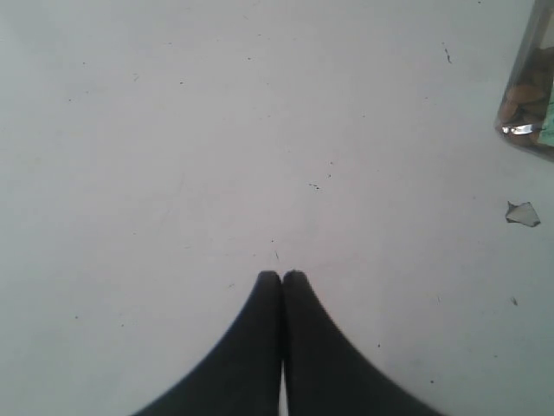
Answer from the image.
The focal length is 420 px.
**Does the point at (460, 19) fall at a range of less than 77 cm from the camera?**
Yes

**How far from the camera would you say the point at (113, 396) is?**
About 23 cm

**Give me the direct distance from the point at (277, 100) to the point at (113, 396).**
About 28 cm

**Checking: how far is the point at (109, 240) from my camera right now?**
About 30 cm

**In this picture, how far from the camera is the point at (260, 92)?**
About 42 cm

